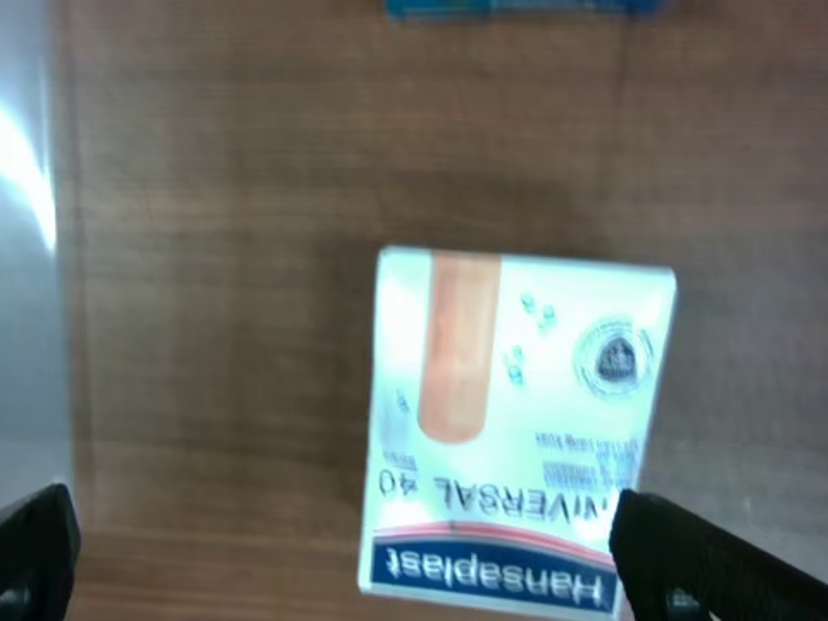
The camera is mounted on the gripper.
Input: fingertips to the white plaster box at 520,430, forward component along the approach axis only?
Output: ~59 millimetres
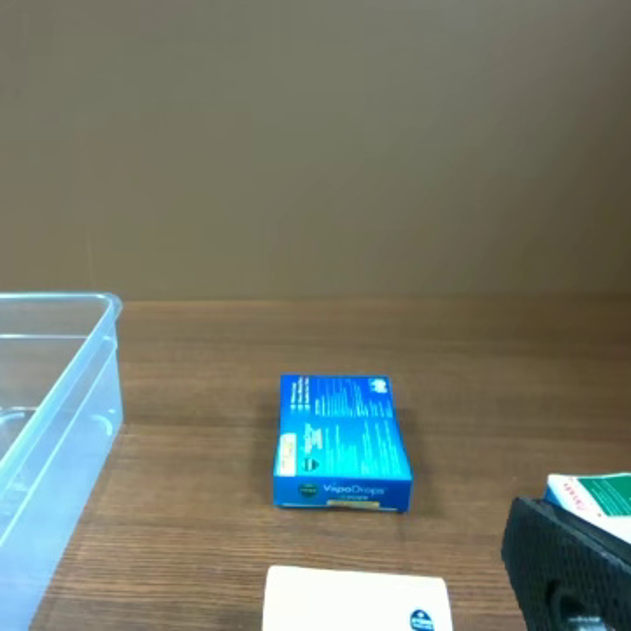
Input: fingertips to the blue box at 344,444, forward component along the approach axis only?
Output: ~222 millimetres
